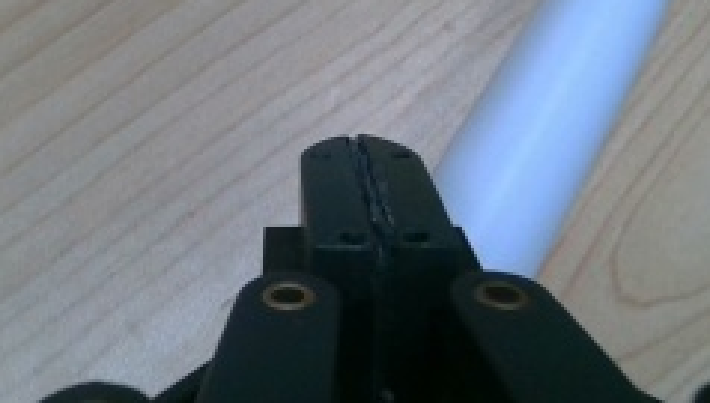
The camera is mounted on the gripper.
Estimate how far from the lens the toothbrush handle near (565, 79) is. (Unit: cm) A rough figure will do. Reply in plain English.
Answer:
12cm or so.
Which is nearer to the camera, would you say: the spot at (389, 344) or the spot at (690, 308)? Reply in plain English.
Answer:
That would be the spot at (389, 344).
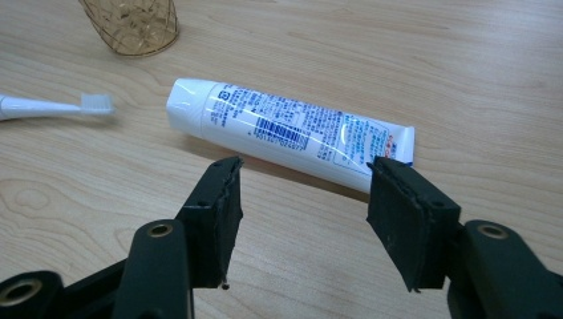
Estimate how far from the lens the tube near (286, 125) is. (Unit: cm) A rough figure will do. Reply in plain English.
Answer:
17cm or so.
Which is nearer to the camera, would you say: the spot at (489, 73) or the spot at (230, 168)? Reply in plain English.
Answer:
That would be the spot at (230, 168).
